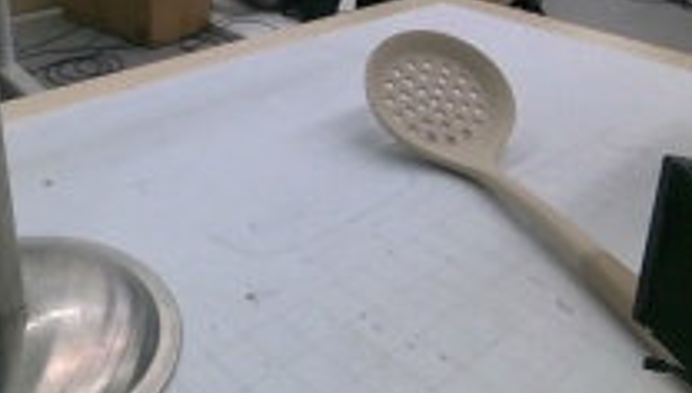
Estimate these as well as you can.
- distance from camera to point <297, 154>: 47.2 cm
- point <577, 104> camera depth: 58.8 cm
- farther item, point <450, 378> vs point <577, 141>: Point <577, 141>
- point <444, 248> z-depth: 39.8 cm
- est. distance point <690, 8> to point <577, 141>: 316.7 cm
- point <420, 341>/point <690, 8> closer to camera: Point <420, 341>
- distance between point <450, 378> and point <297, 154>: 20.0 cm
